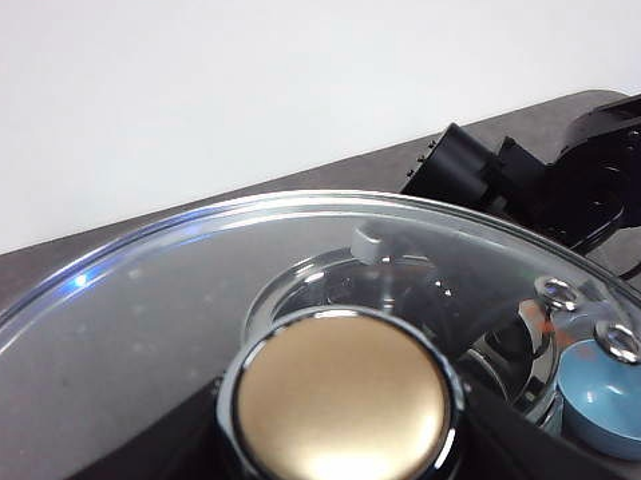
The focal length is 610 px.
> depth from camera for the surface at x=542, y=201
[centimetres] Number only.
40.3
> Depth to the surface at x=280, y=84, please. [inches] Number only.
34.7
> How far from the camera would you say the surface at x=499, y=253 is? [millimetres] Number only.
219
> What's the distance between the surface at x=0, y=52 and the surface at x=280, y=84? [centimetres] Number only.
34.8
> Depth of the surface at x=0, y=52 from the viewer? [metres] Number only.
0.703
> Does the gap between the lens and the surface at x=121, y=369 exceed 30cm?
no
